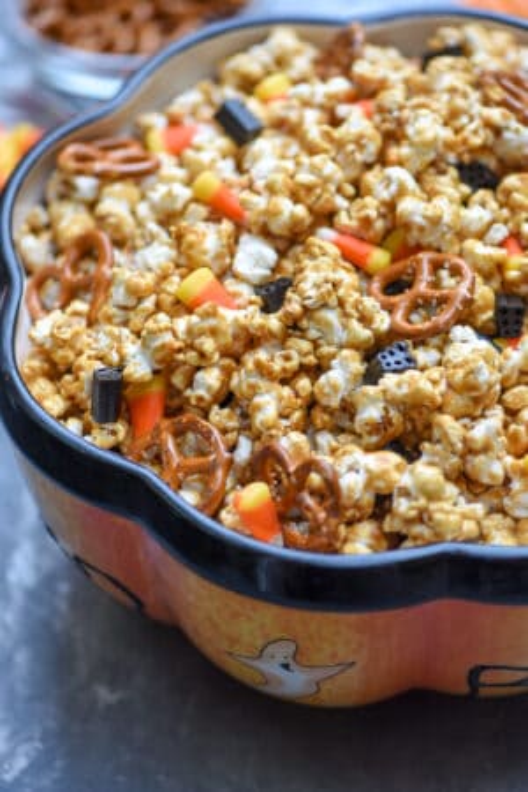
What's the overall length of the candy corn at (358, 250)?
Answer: 21 mm
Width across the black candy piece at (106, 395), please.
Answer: 8 mm
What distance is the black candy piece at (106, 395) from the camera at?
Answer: 516 mm
